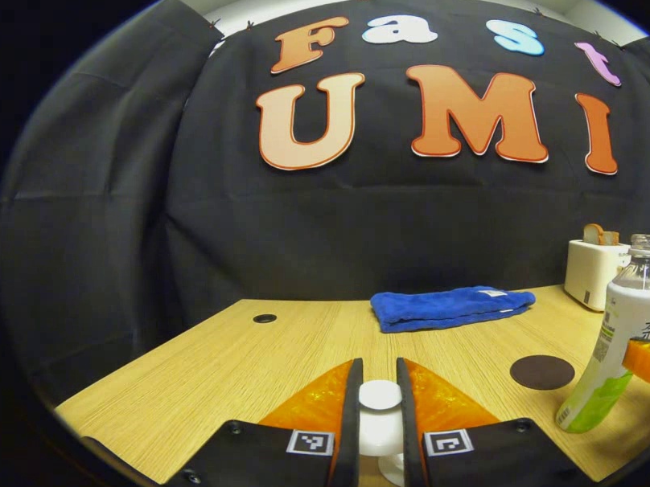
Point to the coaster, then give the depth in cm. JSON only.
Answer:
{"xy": [542, 372], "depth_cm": 20.4}

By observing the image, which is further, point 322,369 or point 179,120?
point 179,120

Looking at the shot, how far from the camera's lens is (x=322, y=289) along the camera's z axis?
0.673 meters

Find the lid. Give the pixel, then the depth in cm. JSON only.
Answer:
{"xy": [380, 396], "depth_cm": 9.7}

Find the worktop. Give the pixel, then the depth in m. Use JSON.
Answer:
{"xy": [223, 361], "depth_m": 0.364}

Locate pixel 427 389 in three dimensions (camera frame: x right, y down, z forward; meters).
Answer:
(0.045, 0.079, 0.096)

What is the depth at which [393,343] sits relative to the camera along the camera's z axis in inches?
15.59

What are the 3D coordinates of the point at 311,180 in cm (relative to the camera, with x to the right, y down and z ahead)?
(-3.7, -17.8, 62.6)

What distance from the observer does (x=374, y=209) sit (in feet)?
1.960

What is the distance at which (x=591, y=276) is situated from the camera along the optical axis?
0.309m

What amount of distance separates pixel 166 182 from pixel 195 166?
0.119 m

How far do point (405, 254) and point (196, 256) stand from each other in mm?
617

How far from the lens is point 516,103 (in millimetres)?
421

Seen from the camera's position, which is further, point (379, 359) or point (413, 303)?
point (413, 303)

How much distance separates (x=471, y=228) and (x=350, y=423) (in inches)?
22.90

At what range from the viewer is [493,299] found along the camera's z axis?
434 millimetres

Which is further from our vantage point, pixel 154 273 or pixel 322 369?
pixel 154 273

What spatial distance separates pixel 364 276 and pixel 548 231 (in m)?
0.507

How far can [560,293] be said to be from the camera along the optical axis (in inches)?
17.21

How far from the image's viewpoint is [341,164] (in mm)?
601
